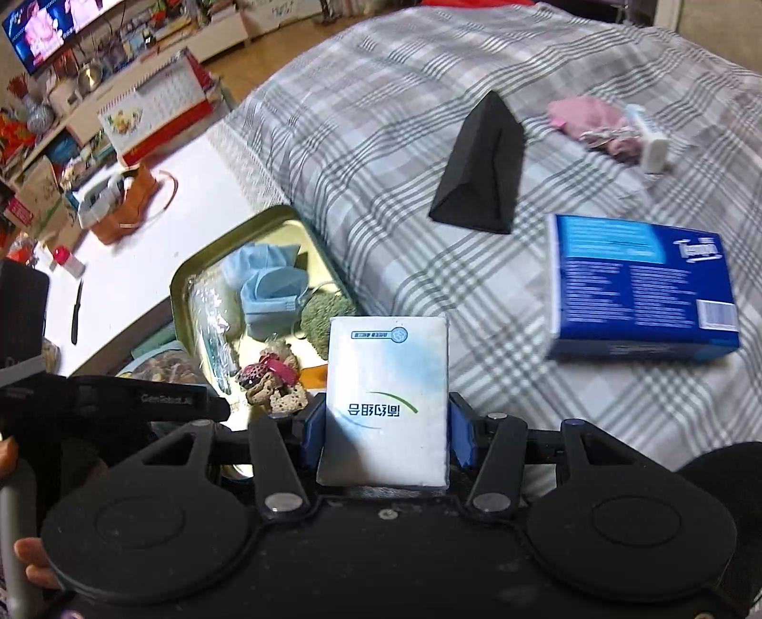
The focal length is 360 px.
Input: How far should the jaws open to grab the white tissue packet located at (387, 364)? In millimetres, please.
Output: 43 millimetres wide.
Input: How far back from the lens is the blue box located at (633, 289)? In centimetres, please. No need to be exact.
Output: It's about 19 centimetres away.
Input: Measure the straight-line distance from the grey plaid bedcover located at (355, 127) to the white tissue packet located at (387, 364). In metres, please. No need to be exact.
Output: That's roughly 0.37 metres.
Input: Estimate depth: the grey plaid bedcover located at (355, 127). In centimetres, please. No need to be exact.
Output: Estimated at 40 centimetres.
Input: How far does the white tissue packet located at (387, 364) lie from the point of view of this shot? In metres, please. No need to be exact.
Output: About 0.13 metres.
